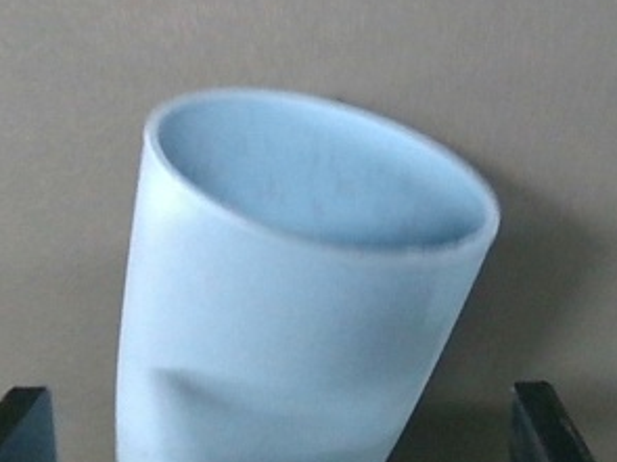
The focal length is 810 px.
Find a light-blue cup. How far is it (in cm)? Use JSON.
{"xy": [300, 281], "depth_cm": 15.5}
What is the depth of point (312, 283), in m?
0.156
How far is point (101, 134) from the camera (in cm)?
25.6
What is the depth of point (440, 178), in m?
0.206
